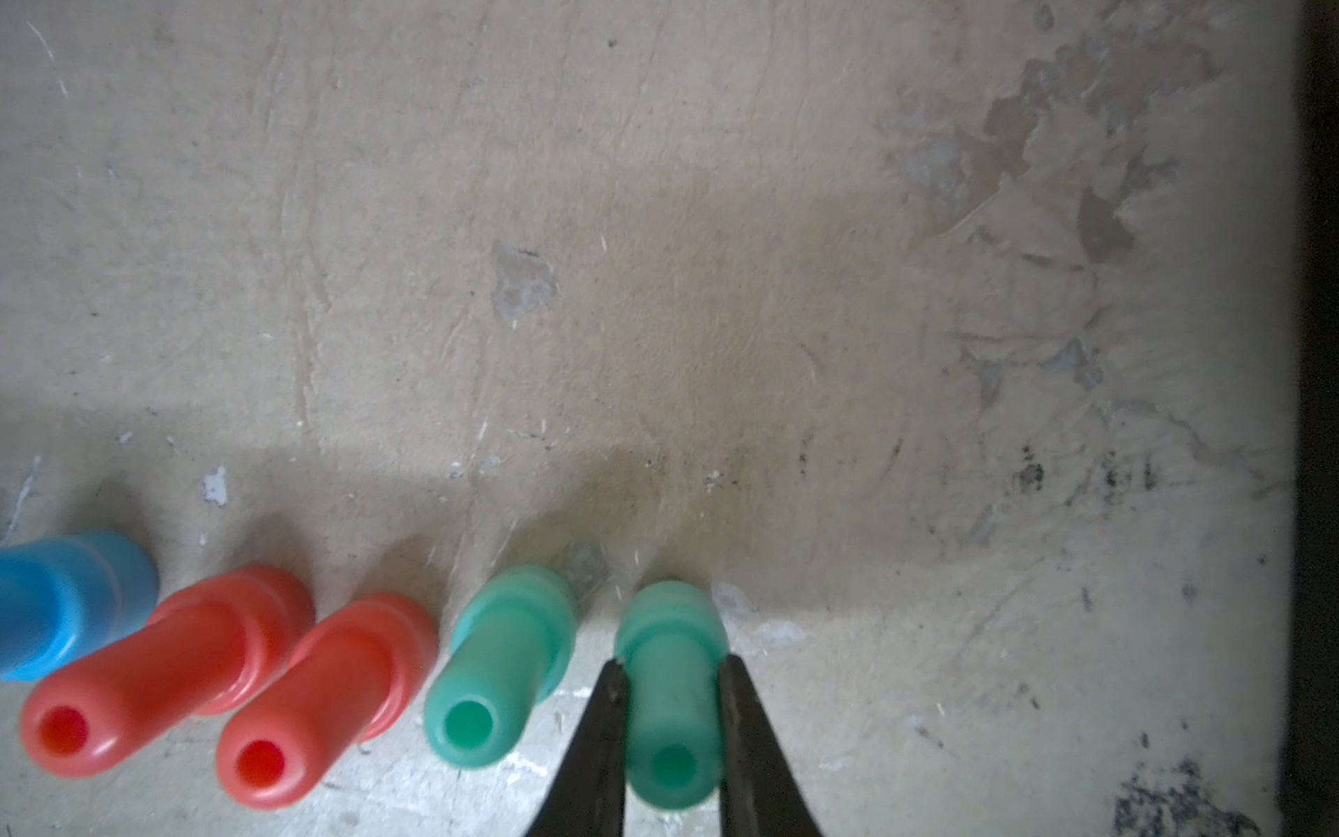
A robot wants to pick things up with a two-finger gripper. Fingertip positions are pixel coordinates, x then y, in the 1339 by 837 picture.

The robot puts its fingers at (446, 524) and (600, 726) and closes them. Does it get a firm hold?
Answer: Yes

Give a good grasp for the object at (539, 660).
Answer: [[442, 566], [598, 688]]

